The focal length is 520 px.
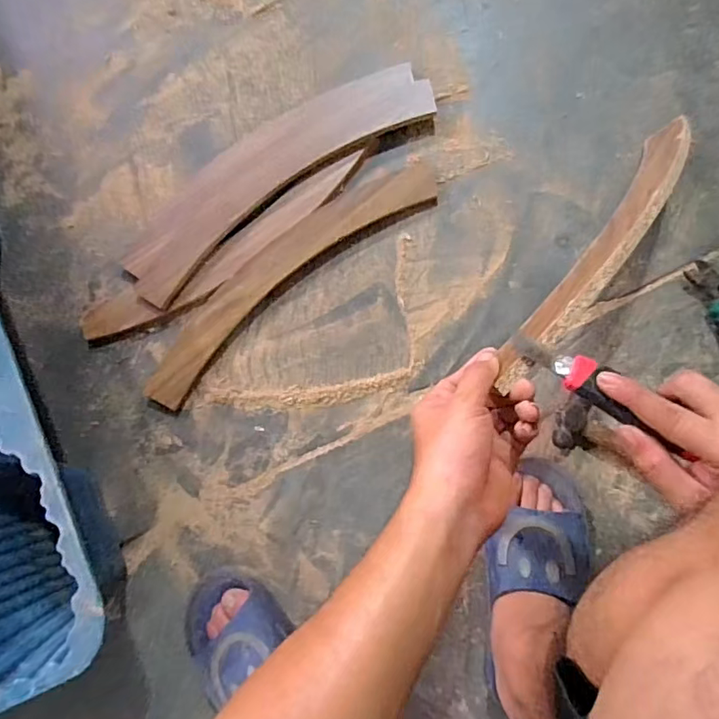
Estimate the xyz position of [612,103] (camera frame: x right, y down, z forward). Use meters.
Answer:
(0.312, -0.316, 0.636)

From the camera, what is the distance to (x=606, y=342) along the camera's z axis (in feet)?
1.979

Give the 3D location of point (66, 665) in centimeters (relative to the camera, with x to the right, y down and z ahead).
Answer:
(-28.2, 29.5, 49.6)

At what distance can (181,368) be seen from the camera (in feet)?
2.154

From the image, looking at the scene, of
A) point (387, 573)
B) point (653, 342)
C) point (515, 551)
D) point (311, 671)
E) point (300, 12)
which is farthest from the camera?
point (300, 12)

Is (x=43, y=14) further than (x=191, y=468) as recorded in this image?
Yes

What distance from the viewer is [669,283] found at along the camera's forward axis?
0.604 meters

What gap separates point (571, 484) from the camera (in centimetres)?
57.8

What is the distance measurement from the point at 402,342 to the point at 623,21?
488 millimetres

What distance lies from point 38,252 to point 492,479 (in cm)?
66.3

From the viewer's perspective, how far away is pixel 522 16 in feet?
2.166

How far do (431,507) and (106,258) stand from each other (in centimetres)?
57.2

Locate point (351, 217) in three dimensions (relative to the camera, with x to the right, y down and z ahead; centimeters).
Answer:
(-1.0, -17.9, 64.8)

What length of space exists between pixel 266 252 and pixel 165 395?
0.223 m

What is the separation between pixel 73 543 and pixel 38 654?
0.465 feet

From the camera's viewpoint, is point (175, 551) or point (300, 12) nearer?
point (175, 551)

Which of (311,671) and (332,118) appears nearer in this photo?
(311,671)

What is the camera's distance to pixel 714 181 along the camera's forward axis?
61.4 cm

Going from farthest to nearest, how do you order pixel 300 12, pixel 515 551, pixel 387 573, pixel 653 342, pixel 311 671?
1. pixel 300 12
2. pixel 653 342
3. pixel 515 551
4. pixel 387 573
5. pixel 311 671

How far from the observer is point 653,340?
1.982 feet

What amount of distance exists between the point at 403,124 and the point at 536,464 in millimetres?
439

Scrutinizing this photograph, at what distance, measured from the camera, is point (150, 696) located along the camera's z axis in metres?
0.615

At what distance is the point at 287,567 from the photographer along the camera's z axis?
2.008 ft
